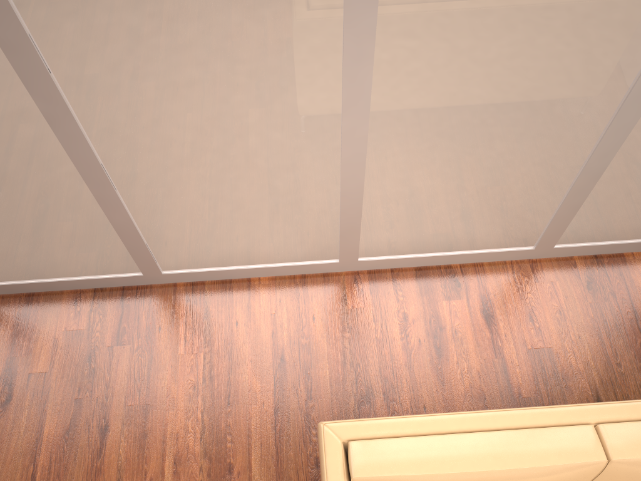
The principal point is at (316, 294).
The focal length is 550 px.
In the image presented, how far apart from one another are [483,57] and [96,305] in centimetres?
222

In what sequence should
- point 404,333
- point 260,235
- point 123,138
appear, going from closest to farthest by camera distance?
point 123,138 < point 260,235 < point 404,333

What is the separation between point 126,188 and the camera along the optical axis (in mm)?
2256

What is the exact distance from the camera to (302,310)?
289 centimetres

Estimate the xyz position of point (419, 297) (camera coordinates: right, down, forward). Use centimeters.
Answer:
(54, 2, 290)

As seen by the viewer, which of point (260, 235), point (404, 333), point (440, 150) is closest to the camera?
point (440, 150)

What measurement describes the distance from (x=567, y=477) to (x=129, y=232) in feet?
6.59

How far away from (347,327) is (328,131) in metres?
1.11

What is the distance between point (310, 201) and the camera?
241 centimetres

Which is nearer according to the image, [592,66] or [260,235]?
[592,66]

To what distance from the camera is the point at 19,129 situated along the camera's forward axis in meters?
1.93

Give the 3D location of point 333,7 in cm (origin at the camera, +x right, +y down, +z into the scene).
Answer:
(5, -83, 160)

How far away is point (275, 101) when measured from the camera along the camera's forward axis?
1.90 m

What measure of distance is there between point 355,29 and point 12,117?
3.91 feet

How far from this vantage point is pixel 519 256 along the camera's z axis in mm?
2934

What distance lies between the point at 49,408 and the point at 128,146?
1408 millimetres

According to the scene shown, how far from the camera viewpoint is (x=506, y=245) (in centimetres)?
284

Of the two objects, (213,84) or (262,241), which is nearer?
(213,84)

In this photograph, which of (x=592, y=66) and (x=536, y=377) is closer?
(x=592, y=66)

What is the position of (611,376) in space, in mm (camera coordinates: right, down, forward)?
(1433, 400, 2681)

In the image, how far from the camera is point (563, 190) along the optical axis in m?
2.45

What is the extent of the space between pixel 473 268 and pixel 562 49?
4.48 feet

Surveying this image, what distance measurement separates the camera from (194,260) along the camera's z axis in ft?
9.13
